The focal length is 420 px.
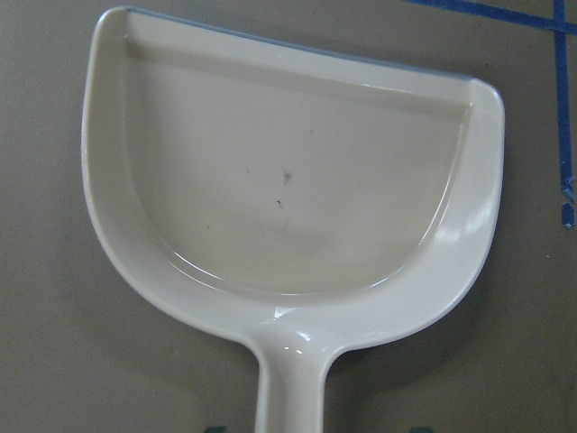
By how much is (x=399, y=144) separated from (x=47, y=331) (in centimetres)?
24.0

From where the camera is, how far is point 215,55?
0.26 metres

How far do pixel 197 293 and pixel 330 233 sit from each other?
8.9cm

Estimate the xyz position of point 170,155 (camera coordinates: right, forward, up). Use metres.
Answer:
(-0.073, 0.258, 0.039)

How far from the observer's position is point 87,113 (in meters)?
0.25

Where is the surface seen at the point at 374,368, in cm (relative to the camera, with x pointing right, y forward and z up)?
(5.3, 25.8, -9.2)

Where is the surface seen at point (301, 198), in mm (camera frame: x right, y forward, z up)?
(8, 264, 13)

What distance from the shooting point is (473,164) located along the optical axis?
282 millimetres

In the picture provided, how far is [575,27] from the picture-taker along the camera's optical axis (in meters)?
0.32

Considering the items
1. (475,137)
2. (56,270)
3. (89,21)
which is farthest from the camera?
(475,137)

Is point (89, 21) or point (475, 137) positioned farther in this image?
point (475, 137)

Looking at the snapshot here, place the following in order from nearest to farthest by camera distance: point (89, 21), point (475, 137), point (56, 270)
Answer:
point (56, 270) → point (89, 21) → point (475, 137)

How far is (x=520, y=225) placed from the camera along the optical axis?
289mm

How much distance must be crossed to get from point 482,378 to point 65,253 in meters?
0.27

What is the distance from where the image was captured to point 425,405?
10.20 inches

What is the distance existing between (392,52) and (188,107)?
0.14 m

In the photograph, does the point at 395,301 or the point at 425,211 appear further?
the point at 425,211

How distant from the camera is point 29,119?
24.7 centimetres

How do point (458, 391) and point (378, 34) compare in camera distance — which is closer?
point (458, 391)

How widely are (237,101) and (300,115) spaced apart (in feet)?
0.13

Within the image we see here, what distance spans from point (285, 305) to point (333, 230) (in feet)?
0.18

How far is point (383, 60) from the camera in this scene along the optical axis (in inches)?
11.28

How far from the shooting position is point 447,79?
0.29 m
